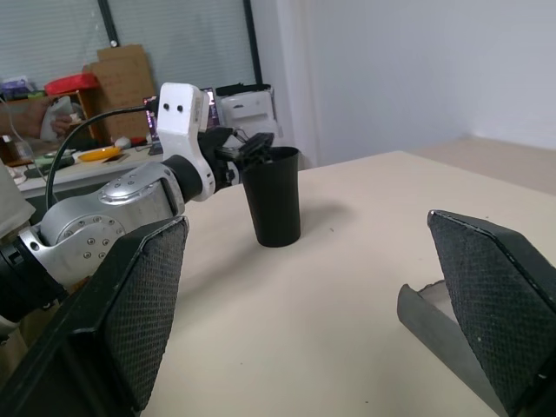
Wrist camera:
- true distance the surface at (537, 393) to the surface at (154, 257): 8 cm
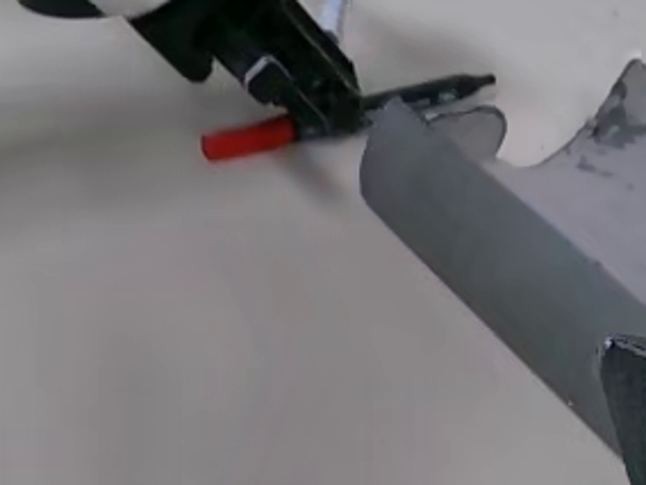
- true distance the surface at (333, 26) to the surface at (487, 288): 20 cm
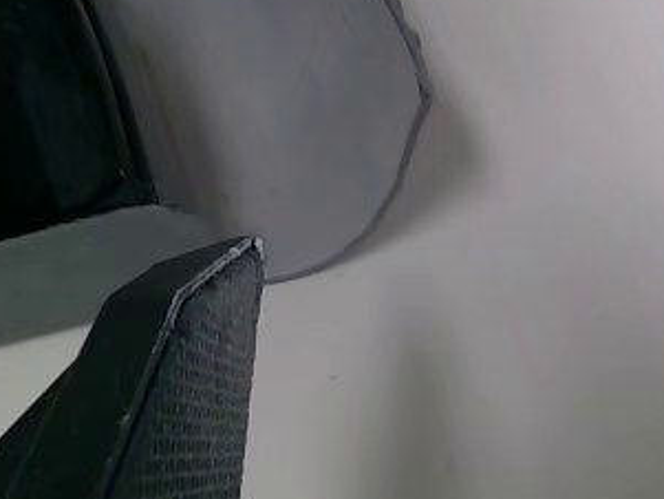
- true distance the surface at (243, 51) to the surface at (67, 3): 5 cm
